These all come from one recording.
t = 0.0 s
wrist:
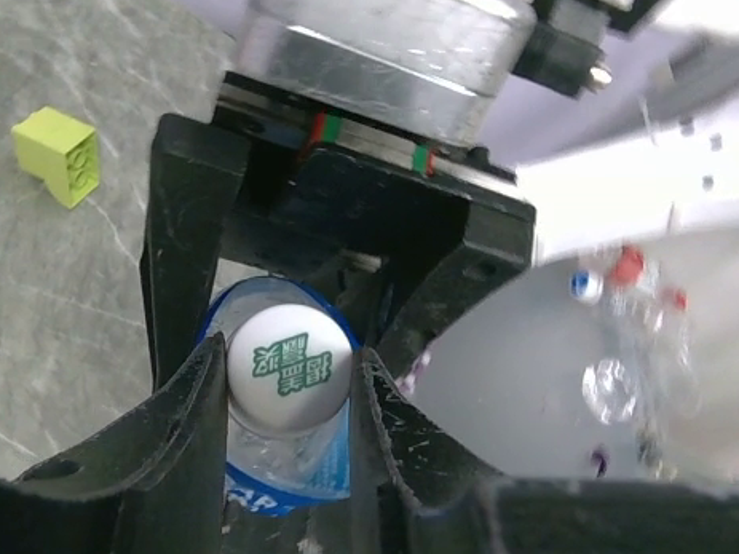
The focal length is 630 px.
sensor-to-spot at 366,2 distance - 8.8 centimetres.
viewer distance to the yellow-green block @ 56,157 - 37.0 centimetres.
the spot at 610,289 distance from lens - 78.5 centimetres.
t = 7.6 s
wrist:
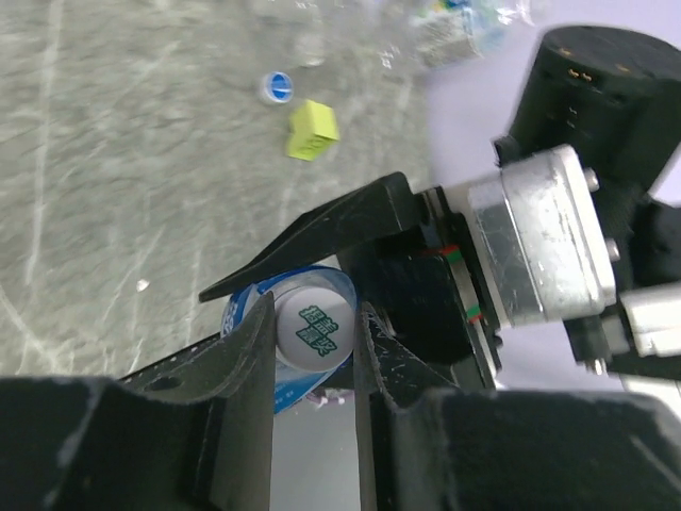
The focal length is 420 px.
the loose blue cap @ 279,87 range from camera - 40.5 centimetres.
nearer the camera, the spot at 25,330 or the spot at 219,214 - The spot at 25,330.
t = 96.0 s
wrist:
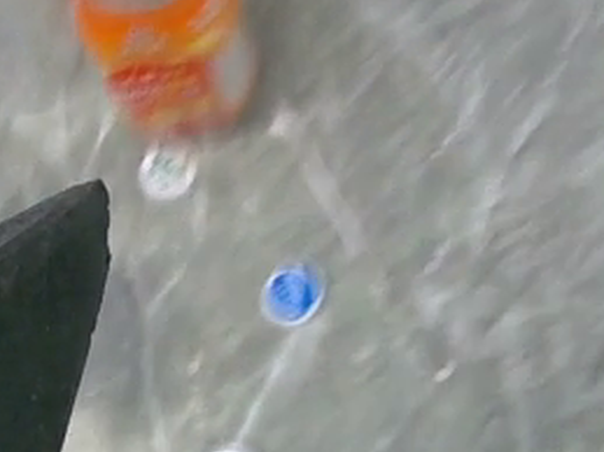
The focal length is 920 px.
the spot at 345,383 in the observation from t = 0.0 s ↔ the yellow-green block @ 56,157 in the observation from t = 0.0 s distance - 31.2 centimetres.
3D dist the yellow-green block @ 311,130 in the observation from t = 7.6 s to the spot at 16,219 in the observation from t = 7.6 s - 25.4 centimetres.
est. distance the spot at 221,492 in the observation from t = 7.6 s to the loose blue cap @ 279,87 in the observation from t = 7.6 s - 39.5 centimetres.
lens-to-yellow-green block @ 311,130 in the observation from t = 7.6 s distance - 41.0 centimetres.
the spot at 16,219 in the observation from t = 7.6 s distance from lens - 29.3 centimetres.
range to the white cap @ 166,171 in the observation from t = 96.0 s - 50.3 centimetres.
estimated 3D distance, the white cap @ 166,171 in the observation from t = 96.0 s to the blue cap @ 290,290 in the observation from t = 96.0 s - 9.3 centimetres.
